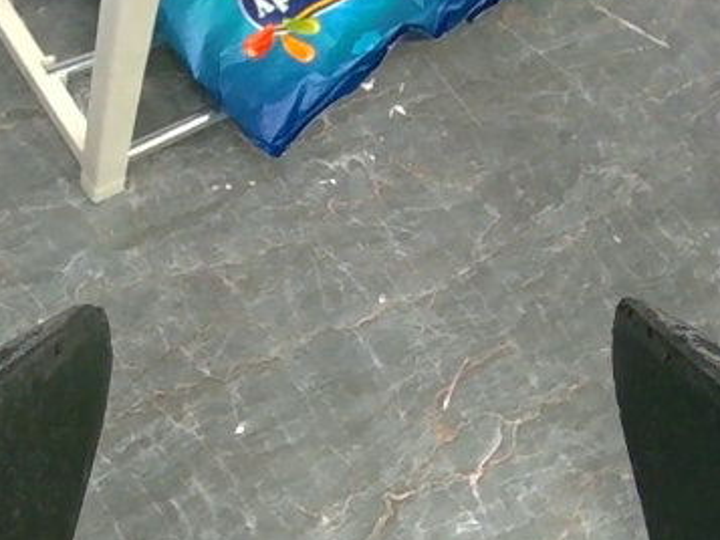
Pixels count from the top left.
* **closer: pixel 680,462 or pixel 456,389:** Pixel 680,462
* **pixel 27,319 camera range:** 41.3 centimeters
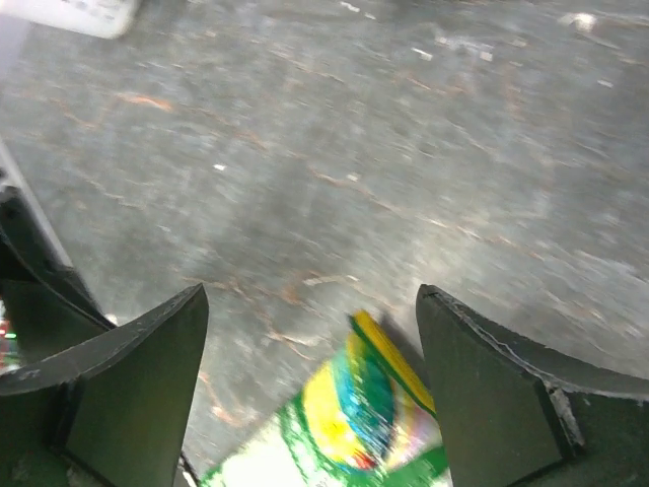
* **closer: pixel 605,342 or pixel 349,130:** Pixel 605,342
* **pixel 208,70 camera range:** 32.1 centimeters
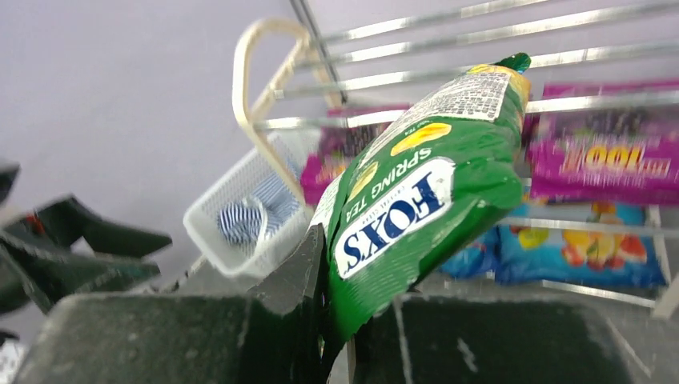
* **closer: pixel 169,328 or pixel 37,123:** Pixel 169,328
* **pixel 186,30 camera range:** 70.3 centimeters
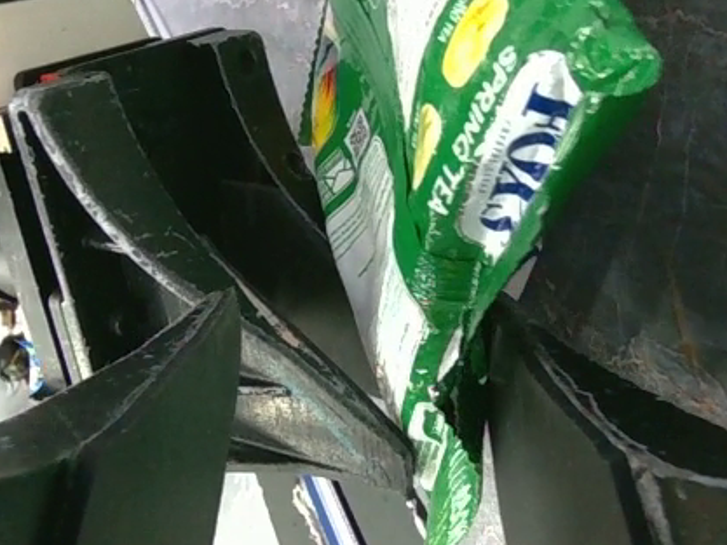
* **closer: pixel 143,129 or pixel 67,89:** Pixel 67,89
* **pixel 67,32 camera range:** 20.4 centimeters
